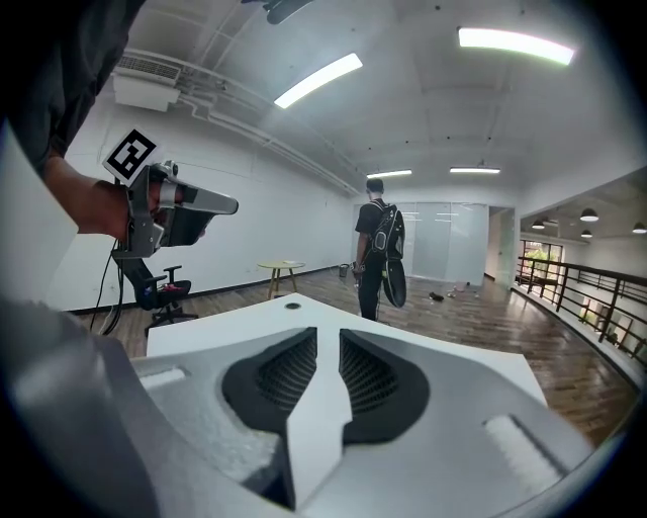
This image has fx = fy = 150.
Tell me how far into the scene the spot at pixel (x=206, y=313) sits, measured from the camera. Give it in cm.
154.8
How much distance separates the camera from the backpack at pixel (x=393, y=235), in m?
1.244
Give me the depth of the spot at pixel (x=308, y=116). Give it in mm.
2350
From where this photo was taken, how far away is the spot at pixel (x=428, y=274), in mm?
3795
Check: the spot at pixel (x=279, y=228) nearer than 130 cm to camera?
No.
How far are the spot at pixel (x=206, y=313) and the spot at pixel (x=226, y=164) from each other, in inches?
87.4
